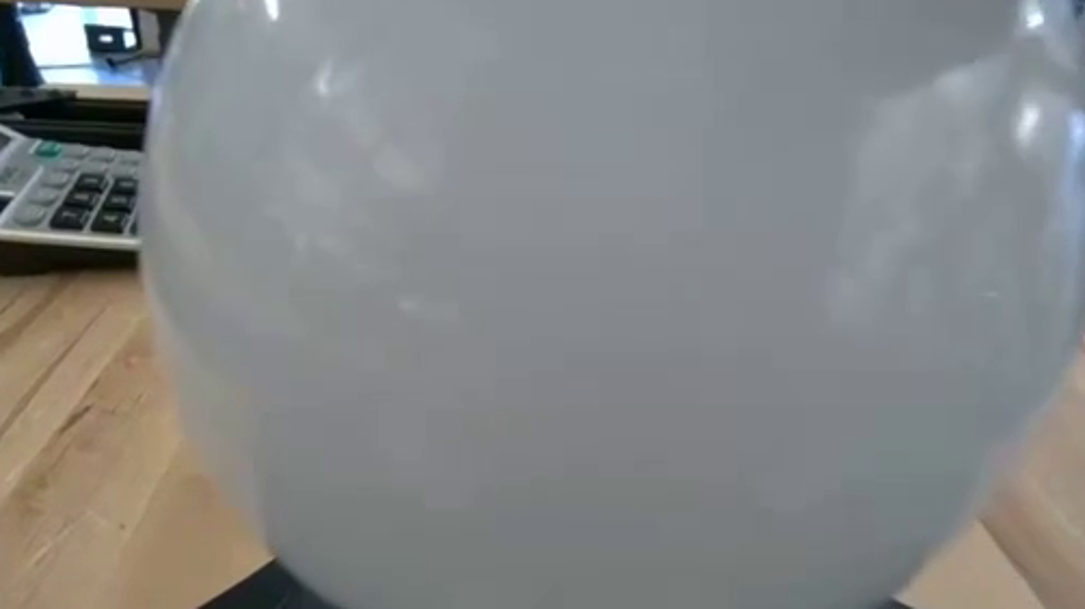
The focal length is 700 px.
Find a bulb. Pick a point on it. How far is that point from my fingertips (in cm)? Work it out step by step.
Where the fingertips would meet: at (530, 507), depth ≈ 11.0 cm
Bulb: at (621, 279), depth ≈ 4.6 cm
Forward = object depth - fingertip depth = 4.6 - 11.0 = -6.4 cm
Right of the fingertips ≈ 0.0 cm
Down from the fingertips ≈ -2.6 cm
Straight-line distance = √(forward² + right² + down²) = √((-6.4)² + 0.0² + (-2.6)²) = 6.9 cm
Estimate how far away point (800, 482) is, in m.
0.05
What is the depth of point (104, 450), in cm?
17.4
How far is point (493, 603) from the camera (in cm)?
5.4
